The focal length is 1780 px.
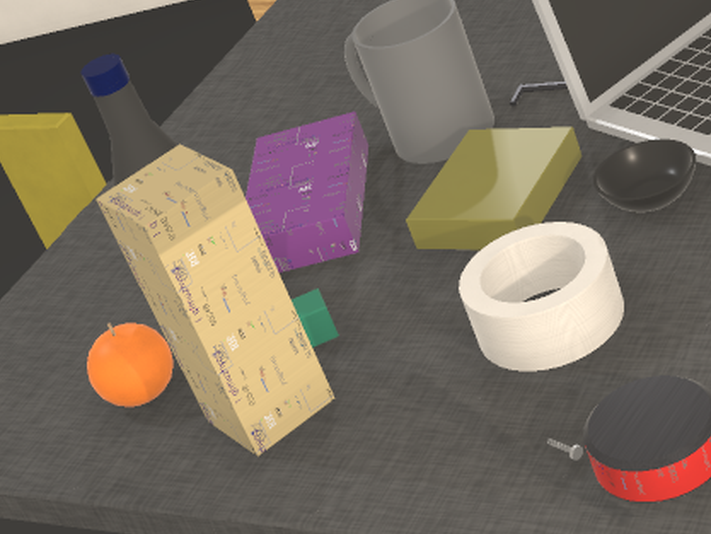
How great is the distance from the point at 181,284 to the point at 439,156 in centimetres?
38.0

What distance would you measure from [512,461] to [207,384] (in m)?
0.23

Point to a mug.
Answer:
(420, 75)

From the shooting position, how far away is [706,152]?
4.387 feet

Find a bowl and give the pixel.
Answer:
[645, 174]

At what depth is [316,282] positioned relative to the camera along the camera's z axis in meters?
1.40

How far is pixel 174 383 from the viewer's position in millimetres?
1351

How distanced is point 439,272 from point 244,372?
0.21 m

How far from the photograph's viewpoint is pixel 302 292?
139.2cm

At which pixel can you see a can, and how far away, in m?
[655,439], 1.061 m

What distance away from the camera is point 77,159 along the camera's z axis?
9.684 feet

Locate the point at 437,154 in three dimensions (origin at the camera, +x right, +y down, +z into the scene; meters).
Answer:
(0.068, -0.094, 1.481)

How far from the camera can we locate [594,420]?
1.09 metres

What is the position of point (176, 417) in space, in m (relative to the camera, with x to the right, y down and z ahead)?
(-0.131, 0.110, 1.314)

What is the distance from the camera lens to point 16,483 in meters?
1.31

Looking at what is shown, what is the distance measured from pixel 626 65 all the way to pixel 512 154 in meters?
0.14

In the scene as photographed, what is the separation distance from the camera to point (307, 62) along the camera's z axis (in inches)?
67.76

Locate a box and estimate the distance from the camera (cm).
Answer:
(217,296), 118.3 cm
